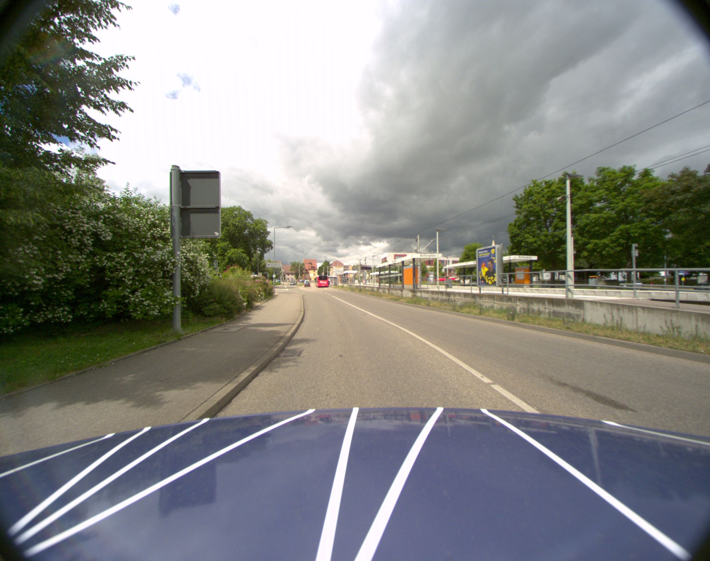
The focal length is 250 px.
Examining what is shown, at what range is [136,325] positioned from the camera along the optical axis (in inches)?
300

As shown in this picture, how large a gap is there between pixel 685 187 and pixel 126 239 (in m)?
28.6

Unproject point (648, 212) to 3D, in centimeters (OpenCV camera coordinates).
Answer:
(2424, -585, 2067)

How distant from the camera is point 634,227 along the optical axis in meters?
20.6

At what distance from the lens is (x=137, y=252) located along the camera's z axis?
7.34 m

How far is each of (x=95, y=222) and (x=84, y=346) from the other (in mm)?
3004

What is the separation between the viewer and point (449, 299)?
14442 millimetres

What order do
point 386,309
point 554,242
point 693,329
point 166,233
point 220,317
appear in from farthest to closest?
point 554,242
point 386,309
point 220,317
point 166,233
point 693,329

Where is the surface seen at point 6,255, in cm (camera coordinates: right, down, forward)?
(-625, -49, 446)

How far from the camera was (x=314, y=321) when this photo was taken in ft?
36.2

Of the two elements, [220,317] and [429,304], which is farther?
[429,304]

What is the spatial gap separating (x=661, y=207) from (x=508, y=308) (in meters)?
18.7

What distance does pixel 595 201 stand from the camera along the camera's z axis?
74.2 feet

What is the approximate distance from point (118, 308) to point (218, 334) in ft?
8.73

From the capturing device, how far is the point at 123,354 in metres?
5.19

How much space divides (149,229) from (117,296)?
2.24 m

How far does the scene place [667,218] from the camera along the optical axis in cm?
2027

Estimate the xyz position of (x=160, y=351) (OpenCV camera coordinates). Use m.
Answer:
(-4.42, 1.54, 5.62)

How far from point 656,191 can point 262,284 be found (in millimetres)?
30386

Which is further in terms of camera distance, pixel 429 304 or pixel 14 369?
pixel 429 304

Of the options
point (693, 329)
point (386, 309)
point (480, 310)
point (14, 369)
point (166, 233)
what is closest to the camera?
point (14, 369)

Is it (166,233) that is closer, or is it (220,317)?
(166,233)

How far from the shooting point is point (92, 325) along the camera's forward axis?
696 centimetres
